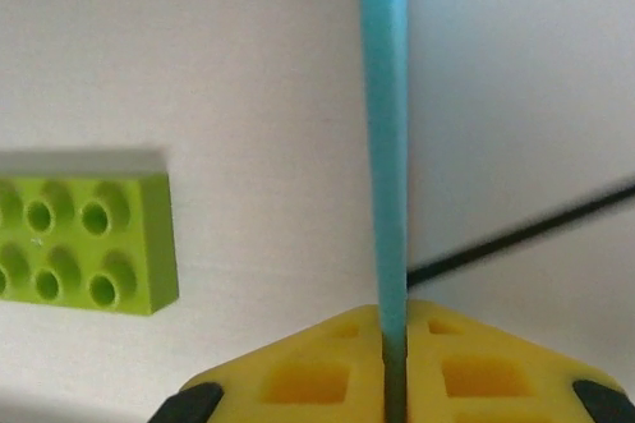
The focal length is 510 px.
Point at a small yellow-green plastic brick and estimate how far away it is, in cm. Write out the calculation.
Position in the image: (69, 242)
Edge pixels: (76, 178), (76, 307)
Size in the image = 307 - 178 = 129 px
Real size ≈ 3.1 cm
Depth = focal length * real size / size in the image = 510 * 3.1 / 129 = 12.3 cm
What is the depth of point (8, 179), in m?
0.122
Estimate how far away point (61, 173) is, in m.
0.134
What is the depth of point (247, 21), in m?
0.114
